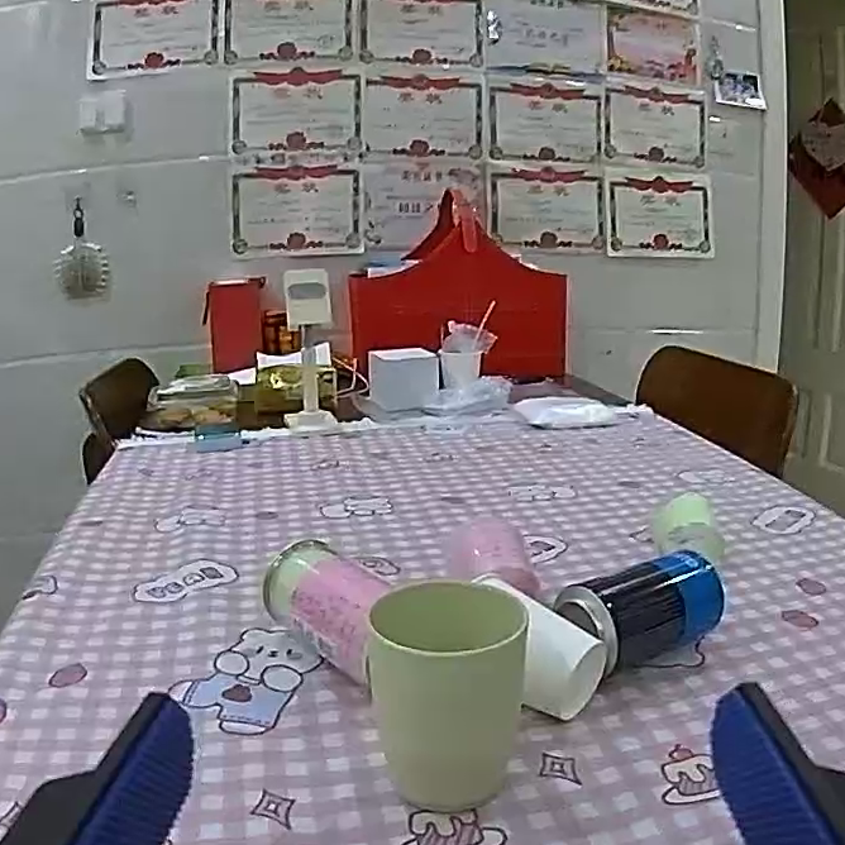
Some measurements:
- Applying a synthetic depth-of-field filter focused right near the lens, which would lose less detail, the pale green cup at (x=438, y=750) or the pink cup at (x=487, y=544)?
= the pale green cup
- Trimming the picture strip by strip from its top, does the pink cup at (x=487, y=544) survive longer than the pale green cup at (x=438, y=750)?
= no
